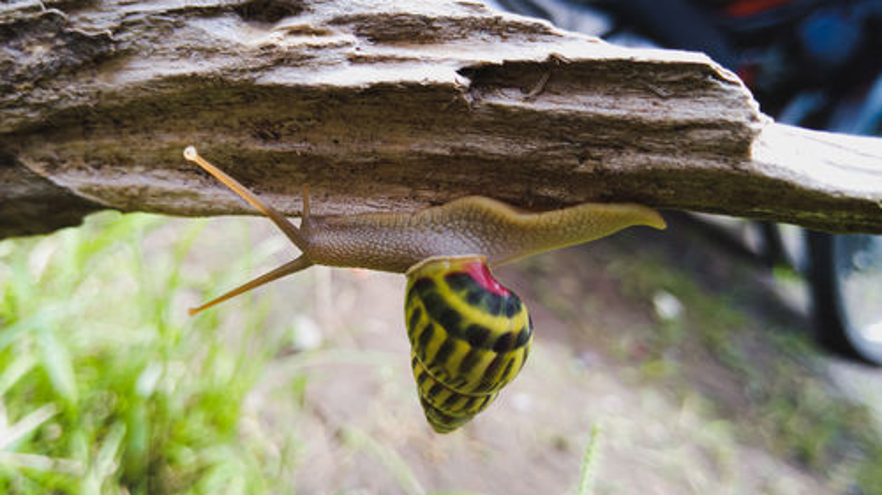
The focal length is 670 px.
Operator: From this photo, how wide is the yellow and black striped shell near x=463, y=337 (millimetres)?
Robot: 14 millimetres
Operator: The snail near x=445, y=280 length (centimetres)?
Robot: 5.9 centimetres
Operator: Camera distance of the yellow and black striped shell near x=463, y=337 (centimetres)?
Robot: 7.6 centimetres
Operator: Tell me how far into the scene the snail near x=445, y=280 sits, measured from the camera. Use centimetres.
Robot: 7.9 centimetres
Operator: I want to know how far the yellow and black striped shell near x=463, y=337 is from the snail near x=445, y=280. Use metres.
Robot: 0.007 metres
